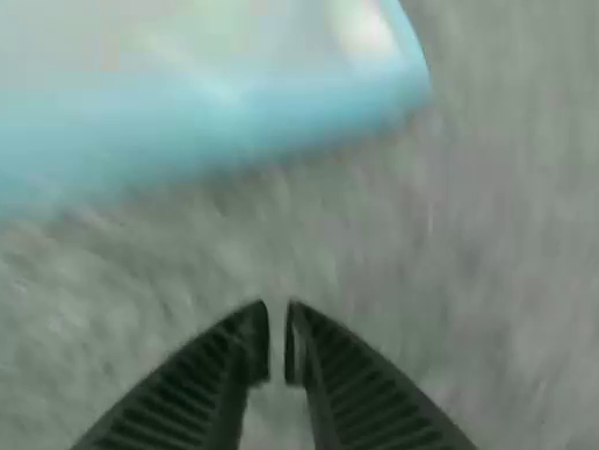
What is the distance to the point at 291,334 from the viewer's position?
12.4 centimetres

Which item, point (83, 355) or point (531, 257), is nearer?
point (83, 355)

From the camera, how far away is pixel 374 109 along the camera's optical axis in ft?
0.745

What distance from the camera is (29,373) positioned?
176mm

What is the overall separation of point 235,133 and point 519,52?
0.491 ft

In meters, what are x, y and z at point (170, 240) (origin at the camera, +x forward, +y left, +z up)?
(0.195, 0.048, -0.006)

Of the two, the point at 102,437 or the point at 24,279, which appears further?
the point at 24,279

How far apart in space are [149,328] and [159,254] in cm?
2.7

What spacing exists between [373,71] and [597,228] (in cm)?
13.2

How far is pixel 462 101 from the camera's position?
241 mm

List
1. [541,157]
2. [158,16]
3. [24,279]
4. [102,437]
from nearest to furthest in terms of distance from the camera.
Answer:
[102,437] < [24,279] < [158,16] < [541,157]

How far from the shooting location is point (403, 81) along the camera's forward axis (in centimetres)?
23.4

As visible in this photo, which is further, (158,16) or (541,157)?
(541,157)

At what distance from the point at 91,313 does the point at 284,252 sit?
0.238 ft

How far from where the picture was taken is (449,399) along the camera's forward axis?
0.214m

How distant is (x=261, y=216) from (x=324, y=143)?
1.65 inches

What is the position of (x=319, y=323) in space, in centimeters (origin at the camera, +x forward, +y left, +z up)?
(12.2, -0.5, -2.3)

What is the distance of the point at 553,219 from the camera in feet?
0.797

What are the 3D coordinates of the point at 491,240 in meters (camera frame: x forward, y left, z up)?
(0.232, -0.086, -0.007)

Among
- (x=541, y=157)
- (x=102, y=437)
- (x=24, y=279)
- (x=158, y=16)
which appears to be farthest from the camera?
(x=541, y=157)

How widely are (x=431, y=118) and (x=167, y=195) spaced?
0.397 ft

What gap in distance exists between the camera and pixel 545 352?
230 mm

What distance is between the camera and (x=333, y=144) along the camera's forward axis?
22.0cm
